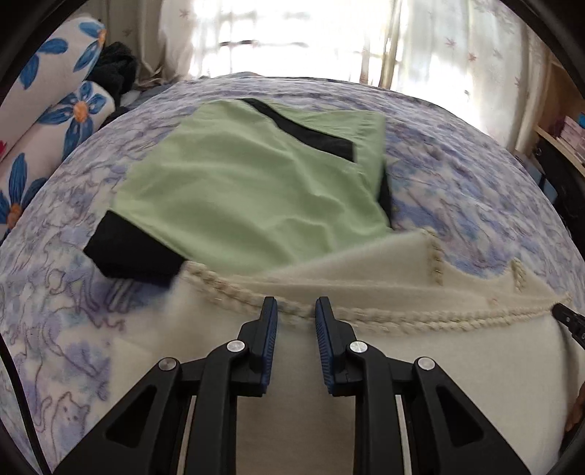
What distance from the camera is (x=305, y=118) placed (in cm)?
28.5

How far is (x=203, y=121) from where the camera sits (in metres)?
0.25

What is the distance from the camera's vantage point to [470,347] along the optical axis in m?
0.10

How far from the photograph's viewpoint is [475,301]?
0.419 ft

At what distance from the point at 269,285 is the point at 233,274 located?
27 mm

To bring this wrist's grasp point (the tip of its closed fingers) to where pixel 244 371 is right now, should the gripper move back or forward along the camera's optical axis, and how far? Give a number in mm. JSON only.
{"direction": "back", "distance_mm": 61}

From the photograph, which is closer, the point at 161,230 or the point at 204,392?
the point at 204,392

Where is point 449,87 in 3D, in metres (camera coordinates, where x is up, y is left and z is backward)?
(0.798, -0.787, -0.689)

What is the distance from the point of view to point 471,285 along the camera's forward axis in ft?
0.52

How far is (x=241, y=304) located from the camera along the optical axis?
12.9cm

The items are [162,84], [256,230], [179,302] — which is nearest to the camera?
[179,302]

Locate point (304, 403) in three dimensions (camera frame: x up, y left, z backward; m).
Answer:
(-0.081, -0.007, -0.097)

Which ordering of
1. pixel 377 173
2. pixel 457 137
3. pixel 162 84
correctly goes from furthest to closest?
pixel 162 84, pixel 457 137, pixel 377 173

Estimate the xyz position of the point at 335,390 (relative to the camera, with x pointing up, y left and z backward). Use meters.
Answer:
(-0.049, -0.015, -0.065)

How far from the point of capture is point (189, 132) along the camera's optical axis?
0.23m

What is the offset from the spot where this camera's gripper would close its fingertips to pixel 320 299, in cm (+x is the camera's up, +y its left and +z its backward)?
(0.8, -1.5, 1.6)

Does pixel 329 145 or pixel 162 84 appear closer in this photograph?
pixel 329 145

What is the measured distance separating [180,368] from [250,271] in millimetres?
85

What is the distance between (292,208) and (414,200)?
0.529ft

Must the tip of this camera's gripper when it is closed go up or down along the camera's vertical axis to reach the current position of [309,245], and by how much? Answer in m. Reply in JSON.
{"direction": "up", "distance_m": 0.037}

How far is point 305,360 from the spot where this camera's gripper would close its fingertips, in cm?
3.4

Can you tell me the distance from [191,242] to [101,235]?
0.294ft

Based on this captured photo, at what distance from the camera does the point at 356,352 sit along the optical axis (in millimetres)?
72

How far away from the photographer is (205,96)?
18.52 inches

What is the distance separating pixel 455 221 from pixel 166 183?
1.070ft

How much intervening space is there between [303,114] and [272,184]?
176 mm
